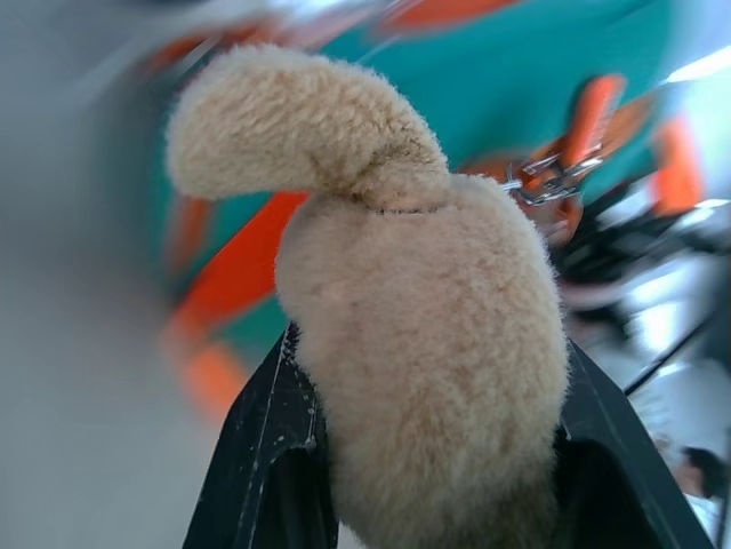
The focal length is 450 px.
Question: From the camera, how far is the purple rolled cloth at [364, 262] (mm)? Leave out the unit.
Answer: No purple rolled cloth in this image.

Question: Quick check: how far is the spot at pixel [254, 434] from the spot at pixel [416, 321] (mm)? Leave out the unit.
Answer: 27

